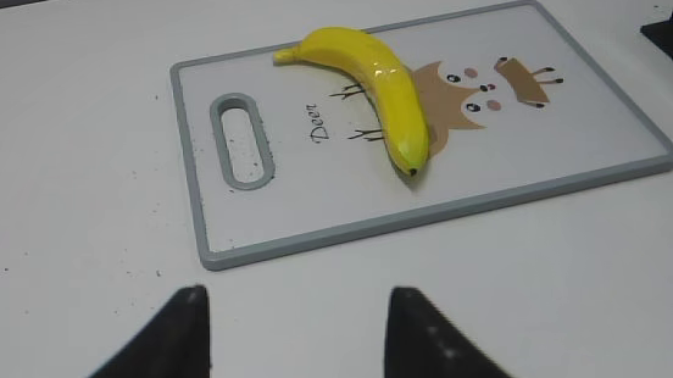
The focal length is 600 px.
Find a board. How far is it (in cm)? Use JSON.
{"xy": [260, 251], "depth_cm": 40.2}
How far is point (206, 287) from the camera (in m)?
0.39
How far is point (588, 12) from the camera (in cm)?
57.1
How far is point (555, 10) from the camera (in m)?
0.58
